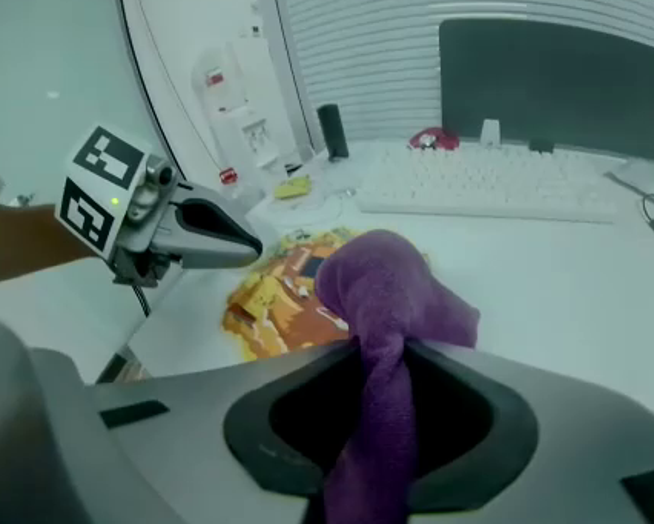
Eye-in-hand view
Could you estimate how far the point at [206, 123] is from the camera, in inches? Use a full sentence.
The z-distance from the camera to the point at [206, 123] is 55.7 inches.
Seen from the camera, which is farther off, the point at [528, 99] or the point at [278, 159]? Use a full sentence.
Of the point at [528, 99] and the point at [278, 159], the more distant from the viewpoint is the point at [278, 159].
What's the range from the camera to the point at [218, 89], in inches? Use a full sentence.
The scene depth at the point at [218, 89] is 49.9 inches.
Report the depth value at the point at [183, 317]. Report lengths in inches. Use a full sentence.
Along the camera's viewing axis, the point at [183, 317] is 11.0 inches out.
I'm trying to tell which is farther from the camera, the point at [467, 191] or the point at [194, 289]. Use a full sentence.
Of the point at [467, 191] and the point at [194, 289], the more remote from the camera is the point at [194, 289].
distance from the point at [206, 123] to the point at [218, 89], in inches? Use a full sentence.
The distance separating the point at [206, 123] and the point at [218, 89] is roughly 9.9 inches.
